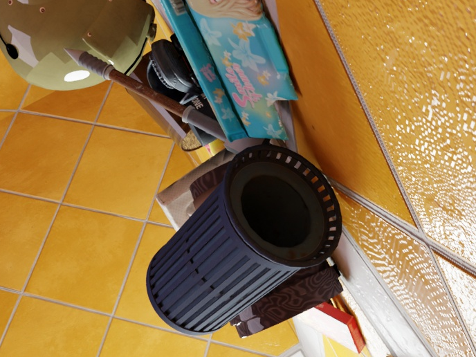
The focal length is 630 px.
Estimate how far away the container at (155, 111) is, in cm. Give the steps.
Edges: (137, 64), (196, 150)
True span across the line of sight ≈ 19.4 cm
Span in the image = √((196 − 137)² + (150 − 64)²) = 104 px
Depth = focal length × true span / span in the image = 630 × 19.4 / 104 = 117.5 cm
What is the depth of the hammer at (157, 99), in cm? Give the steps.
Edges: (65, 50), (256, 145)
True span across the line of sight ≈ 28.0 cm
Span in the image = √((256 − 65)² + (145 − 50)²) = 213 px
Depth = focal length × true span / span in the image = 630 × 28.0 / 213 = 82.8 cm
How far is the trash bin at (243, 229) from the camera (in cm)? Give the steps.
Edges: (146, 274), (337, 274)
True span across the line of sight ≈ 22.2 cm
Span in the image = 337 − 146 = 191 px
Depth = focal length × true span / span in the image = 630 × 22.2 / 191 = 73.2 cm
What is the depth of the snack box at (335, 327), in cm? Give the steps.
Edges: (304, 311), (364, 346)
True span across the line of sight ≈ 11.9 cm
Span in the image = √((364 − 304)² + (346 − 311)²) = 69 px
Depth = focal length × true span / span in the image = 630 × 11.9 / 69 = 108.7 cm
